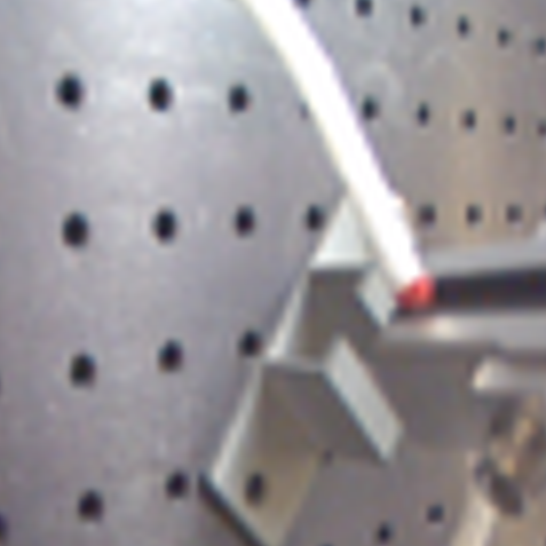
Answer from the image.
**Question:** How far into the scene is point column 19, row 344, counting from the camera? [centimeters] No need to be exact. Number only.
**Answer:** 18

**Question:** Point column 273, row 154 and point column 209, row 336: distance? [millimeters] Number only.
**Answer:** 43

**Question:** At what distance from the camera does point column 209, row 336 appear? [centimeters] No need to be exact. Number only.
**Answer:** 21

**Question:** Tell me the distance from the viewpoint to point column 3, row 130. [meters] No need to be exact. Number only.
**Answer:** 0.18

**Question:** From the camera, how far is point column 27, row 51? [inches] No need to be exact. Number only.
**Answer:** 7

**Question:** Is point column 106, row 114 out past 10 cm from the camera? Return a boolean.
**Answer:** True

